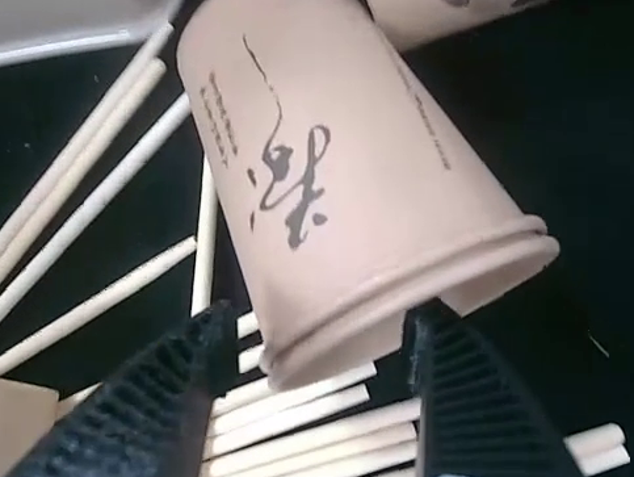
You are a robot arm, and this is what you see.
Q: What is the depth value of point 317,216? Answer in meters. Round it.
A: 0.13 m
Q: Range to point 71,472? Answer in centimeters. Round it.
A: 8 cm
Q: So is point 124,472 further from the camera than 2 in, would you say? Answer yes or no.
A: yes
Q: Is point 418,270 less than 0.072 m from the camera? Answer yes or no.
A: no
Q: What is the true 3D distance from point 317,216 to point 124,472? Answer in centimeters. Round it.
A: 6 cm
